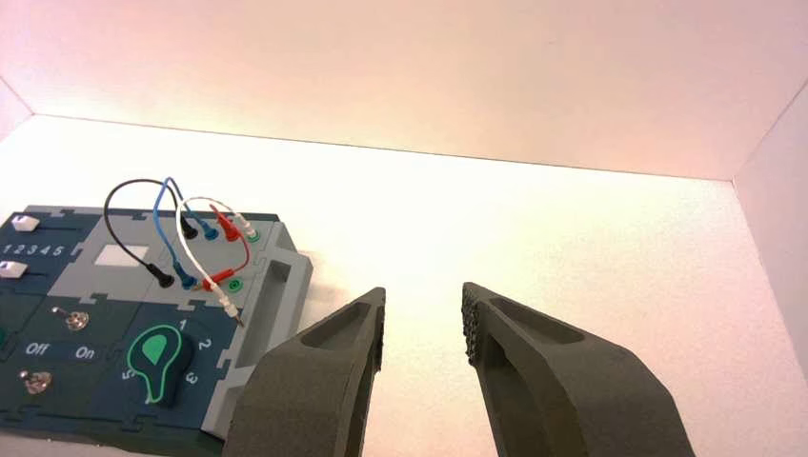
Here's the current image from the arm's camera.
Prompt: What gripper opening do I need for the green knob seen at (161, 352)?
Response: Roughly 4.6 centimetres.

